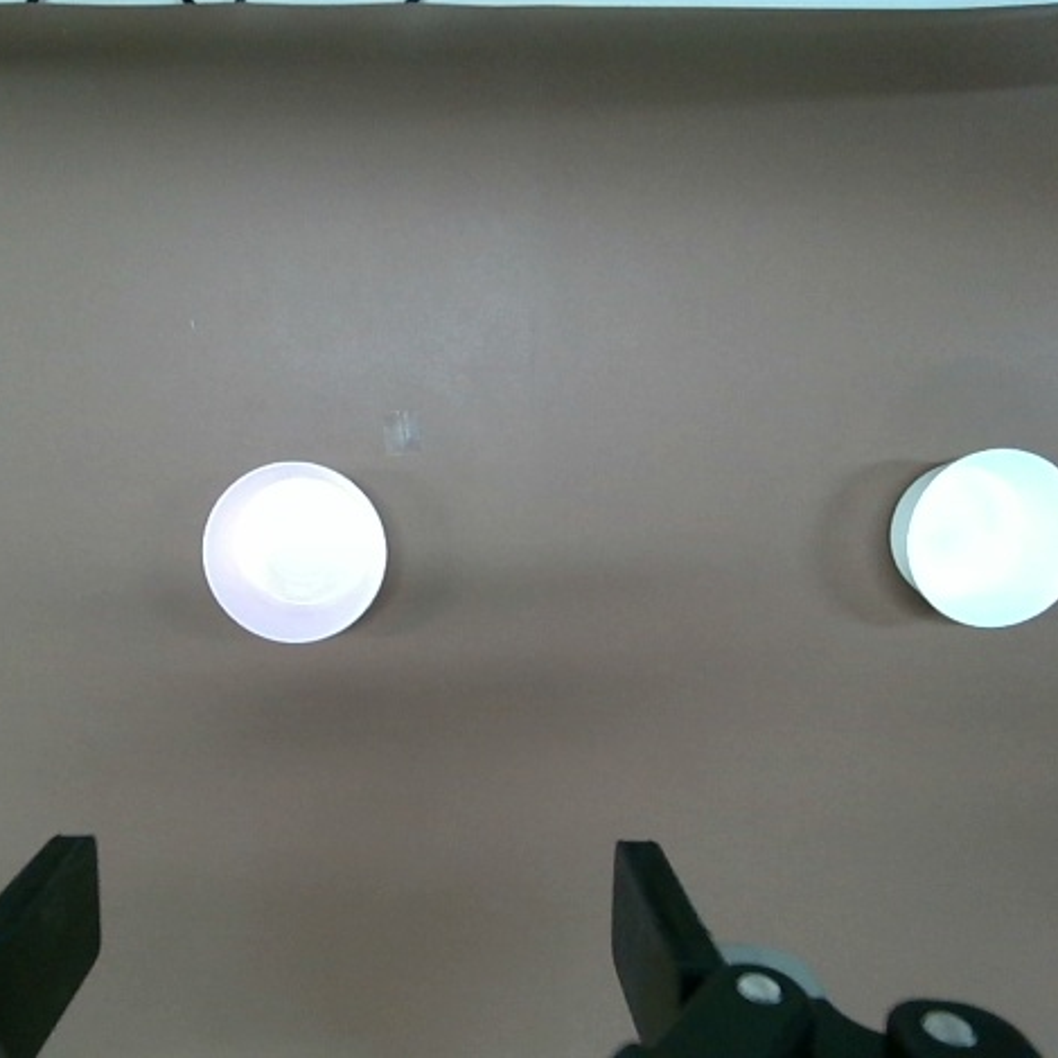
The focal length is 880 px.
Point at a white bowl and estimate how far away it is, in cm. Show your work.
Location: (296, 549)
Edge pixels: (204, 552), (384, 552)
Size in the image = 384 − 204 = 180 px
Physical size ≈ 12.1 cm
Depth = focal length × physical size ÷ size in the image = 880 × 12.1 ÷ 180 = 59.2 cm
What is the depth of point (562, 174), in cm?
58.5
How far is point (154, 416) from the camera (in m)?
0.601
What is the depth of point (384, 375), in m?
0.598
